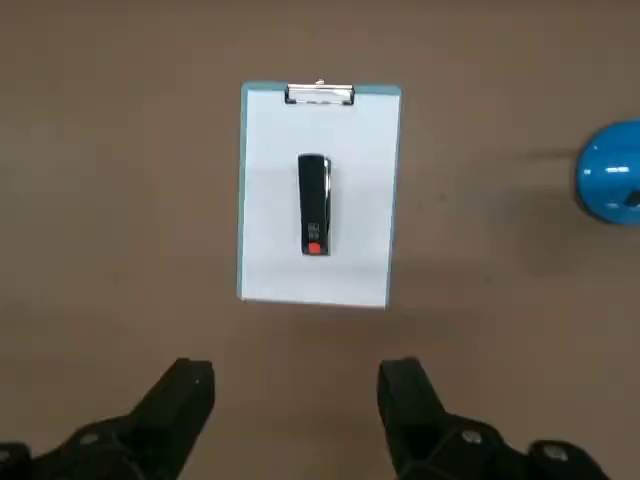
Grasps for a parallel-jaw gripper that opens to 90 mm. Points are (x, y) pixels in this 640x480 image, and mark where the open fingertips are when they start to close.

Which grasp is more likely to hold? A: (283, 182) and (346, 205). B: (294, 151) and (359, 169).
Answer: A

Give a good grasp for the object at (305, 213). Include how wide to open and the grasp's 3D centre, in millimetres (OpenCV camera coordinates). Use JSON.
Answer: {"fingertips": [[294, 206], [336, 206]], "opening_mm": 55, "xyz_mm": [-10, -50, 512]}

